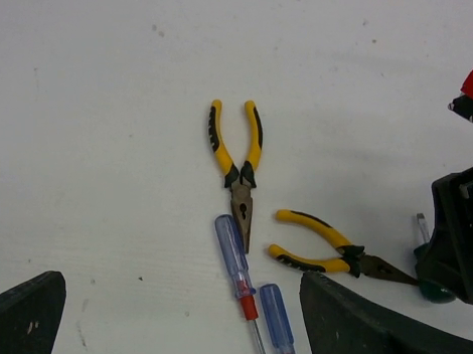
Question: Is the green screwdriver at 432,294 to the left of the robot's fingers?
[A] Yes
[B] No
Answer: B

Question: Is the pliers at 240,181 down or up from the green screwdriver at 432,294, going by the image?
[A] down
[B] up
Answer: B

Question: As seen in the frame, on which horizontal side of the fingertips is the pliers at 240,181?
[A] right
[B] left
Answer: A

